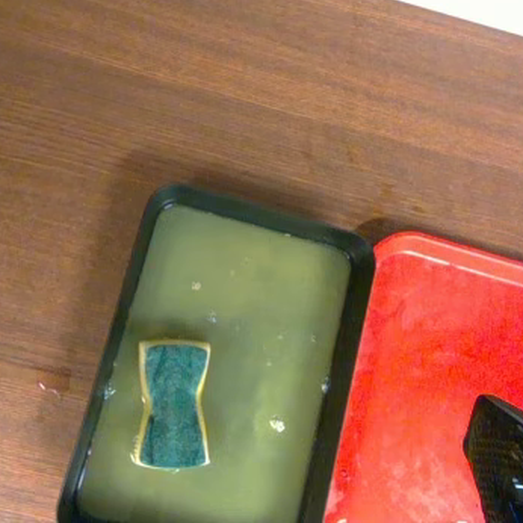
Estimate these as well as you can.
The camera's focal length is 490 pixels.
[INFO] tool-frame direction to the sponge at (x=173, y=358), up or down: down
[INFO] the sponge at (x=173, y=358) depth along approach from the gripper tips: 22.5 cm
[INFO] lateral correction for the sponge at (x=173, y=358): left: 4.3 cm
